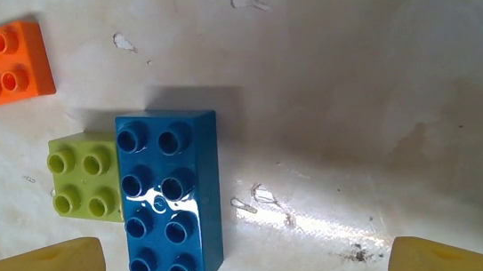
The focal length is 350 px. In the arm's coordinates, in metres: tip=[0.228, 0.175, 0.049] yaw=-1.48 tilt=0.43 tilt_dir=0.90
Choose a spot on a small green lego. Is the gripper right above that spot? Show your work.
Small green lego: at (83, 177)
Going straight down, the gripper lands at: (280, 200)
Offset right in the picture ≈ -0.073 m
Offset up in the picture ≈ 0.008 m
Picture right, in the arm's axes = (cos(yaw), sin(yaw)) = (cos(-1.48), sin(-1.48)) = (0.091, -0.996)
Picture up, in the arm's axes = (-sin(yaw), cos(yaw)) = (0.996, 0.091)
Move = offset right × picture right + offset up × picture up = -0.073 × (0.091, -0.996) + 0.008 × (0.996, 0.091) = (0.001, 0.073) m
Goal = tip + move = (0.228, 0.175) + (0.001, 0.073) = (0.229, 0.248) m
Length of the move = √(0.001² + 0.073²) = 0.073 m
Lined up (within 0.02 m)? 0.073 ≥ 0.02, so no
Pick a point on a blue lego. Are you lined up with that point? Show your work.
Blue lego: at (172, 198)
Going straight down, the gripper lands at: (280, 200)
Offset right in the picture ≈ -0.032 m
Offset up in the picture ≈ 0.005 m
Picture right, in the arm's axes = (cos(yaw), sin(yaw)) = (cos(-1.48), sin(-1.48)) = (0.091, -0.996)
Picture up, in the arm's axes = (-sin(yaw), cos(yaw)) = (0.996, 0.091)
Move = offset right × picture right + offset up × picture up = -0.032 × (0.091, -0.996) + 0.005 × (0.996, 0.091) = (0.002, 0.032) m
Goal = tip + move = (0.228, 0.175) + (0.002, 0.032) = (0.230, 0.207) m
Length of the move = √(0.002² + 0.032²) = 0.032 m
Lined up (within 0.02 m)? 0.032 ≥ 0.02, so no
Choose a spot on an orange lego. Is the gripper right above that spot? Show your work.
Orange lego: at (0, 66)
Going straight down, the gripper lands at: (280, 200)
Offset right in the picture ≈ -0.120 m
Offset up in the picture ≈ 0.050 m
Picture right, in the arm's axes = (cos(yaw), sin(yaw)) = (cos(-1.48), sin(-1.48)) = (0.091, -0.996)
Picture up, in the arm's axes = (-sin(yaw), cos(yaw)) = (0.996, 0.091)
Move = offset right × picture right + offset up × picture up = -0.120 × (0.091, -0.996) + 0.050 × (0.996, 0.091) = (0.039, 0.124) m
Goal = tip + move = (0.228, 0.175) + (0.039, 0.124) = (0.267, 0.299) m
Length of the move = √(0.039² + 0.124²) = 0.130 m
Lined up (within 0.02 m)? 0.130 ≥ 0.02, so no
